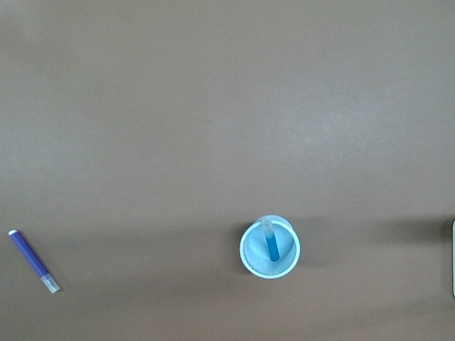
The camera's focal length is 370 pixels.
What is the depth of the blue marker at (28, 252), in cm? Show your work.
Physical size ≈ 13.2 cm
Opposite edges: (12, 230), (56, 291)
Size in the image = √((56 - 12)² + (291 - 230)²) = 75 px
Depth = focal length × physical size / size in the image = 370 × 13.2 / 75 = 65.1 cm
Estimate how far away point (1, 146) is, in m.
0.633
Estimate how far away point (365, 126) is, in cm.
60.7
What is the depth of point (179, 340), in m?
0.678
